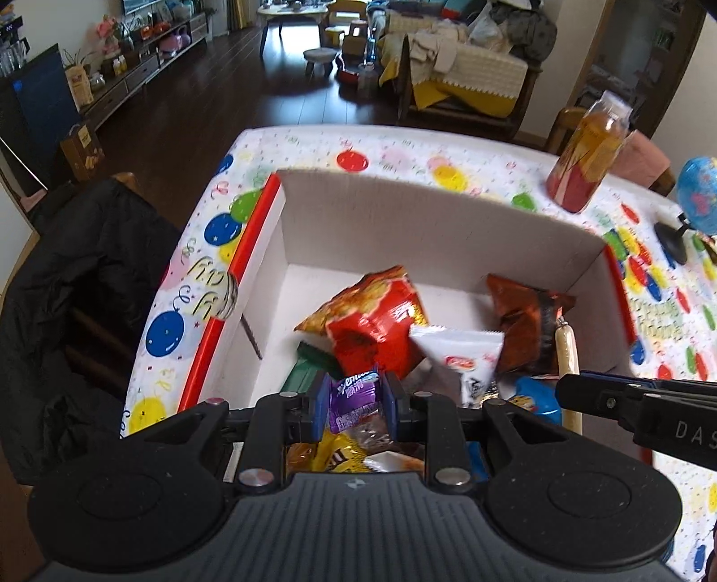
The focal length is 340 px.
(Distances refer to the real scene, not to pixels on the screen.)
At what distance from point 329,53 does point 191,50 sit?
6.242 feet

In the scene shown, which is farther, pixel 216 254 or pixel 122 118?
pixel 122 118

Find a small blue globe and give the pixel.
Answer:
[697,202]

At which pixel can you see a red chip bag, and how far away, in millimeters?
(372, 318), 215 millimeters

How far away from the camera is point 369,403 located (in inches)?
5.44

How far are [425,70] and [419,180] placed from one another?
61.24 inches

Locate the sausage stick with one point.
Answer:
[567,354]

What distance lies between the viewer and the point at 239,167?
0.384 meters

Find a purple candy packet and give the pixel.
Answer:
(354,396)

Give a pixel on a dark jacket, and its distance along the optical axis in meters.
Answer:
[90,278], 0.319 meters

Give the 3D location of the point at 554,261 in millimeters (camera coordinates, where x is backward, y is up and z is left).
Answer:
(-253, 33, -172)

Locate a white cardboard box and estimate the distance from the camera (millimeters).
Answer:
(403, 215), 245 millimeters

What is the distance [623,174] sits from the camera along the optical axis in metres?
0.679

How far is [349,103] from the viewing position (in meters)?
1.960

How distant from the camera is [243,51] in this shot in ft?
8.493

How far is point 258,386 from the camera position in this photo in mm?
248

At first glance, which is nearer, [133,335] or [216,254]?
[216,254]

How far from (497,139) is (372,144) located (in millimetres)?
1777

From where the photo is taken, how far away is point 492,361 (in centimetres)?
20.9

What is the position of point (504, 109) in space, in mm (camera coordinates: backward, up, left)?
(-1634, 1139, -896)

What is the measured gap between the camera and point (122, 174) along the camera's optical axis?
0.366 m

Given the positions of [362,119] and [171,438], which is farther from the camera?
[362,119]

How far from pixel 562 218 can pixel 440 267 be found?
0.255 meters
